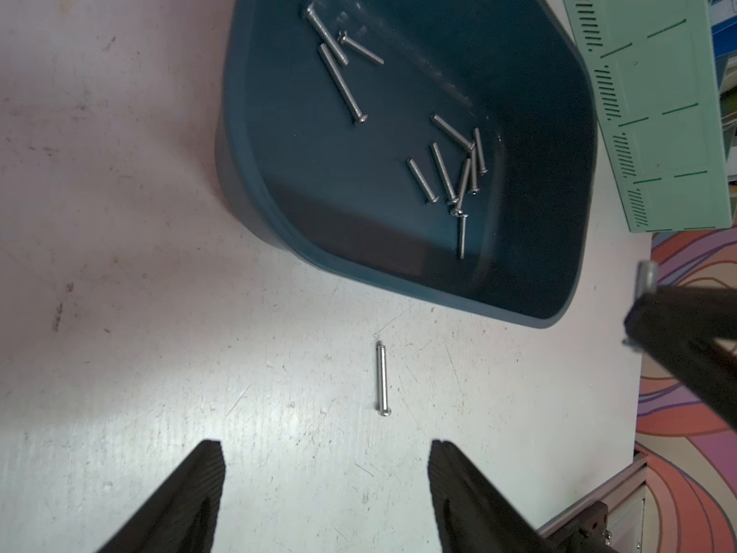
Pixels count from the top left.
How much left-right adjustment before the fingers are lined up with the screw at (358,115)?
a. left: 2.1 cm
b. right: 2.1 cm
b
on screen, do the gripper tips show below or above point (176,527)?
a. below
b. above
b
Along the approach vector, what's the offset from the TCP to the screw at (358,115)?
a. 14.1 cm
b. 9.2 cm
a
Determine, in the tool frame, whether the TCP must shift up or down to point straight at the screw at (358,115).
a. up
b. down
a
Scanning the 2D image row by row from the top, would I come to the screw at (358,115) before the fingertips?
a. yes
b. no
a
